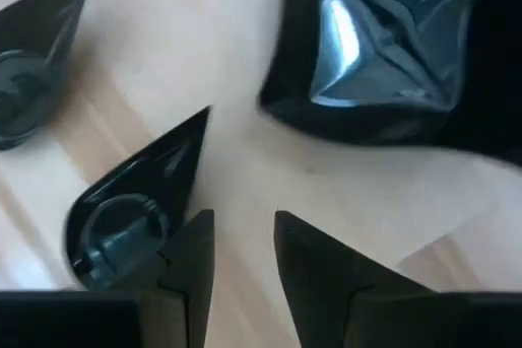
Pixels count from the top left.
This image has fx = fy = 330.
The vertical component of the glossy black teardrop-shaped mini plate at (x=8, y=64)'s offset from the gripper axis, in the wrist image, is 0.05 metres up.
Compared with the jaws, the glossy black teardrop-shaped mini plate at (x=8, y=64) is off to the left.
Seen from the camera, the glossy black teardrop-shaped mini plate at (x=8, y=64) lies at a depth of 0.14 metres.
